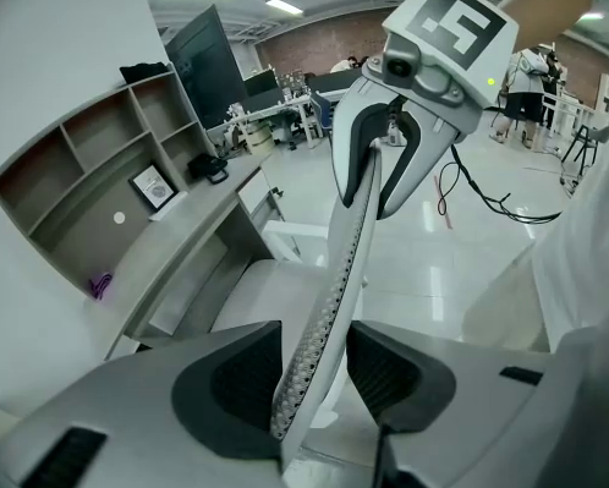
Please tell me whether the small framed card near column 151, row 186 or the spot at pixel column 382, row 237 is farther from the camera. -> The spot at pixel column 382, row 237.
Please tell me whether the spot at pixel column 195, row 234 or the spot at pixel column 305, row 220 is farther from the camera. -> The spot at pixel column 305, row 220.
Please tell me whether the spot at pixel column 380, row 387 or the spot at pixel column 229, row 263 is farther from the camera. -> The spot at pixel column 229, row 263.
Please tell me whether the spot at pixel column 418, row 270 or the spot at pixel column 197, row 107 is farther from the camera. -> The spot at pixel column 197, row 107.
